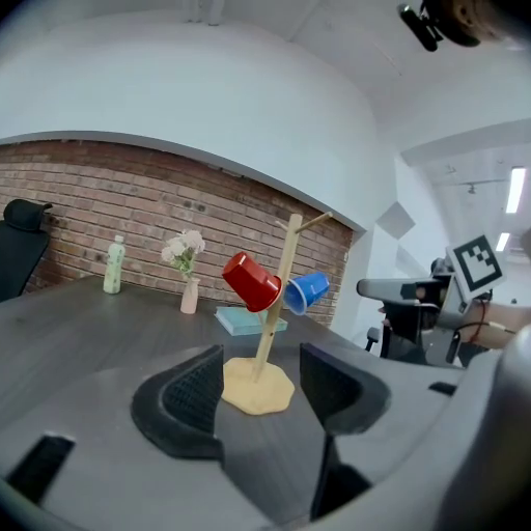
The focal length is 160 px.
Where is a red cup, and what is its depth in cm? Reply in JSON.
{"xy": [259, 288], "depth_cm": 22.2}
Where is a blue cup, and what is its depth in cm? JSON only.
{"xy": [305, 290], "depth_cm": 26.2}
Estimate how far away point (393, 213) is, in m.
0.855
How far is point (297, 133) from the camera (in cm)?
72.5
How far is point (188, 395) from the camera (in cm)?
6.3
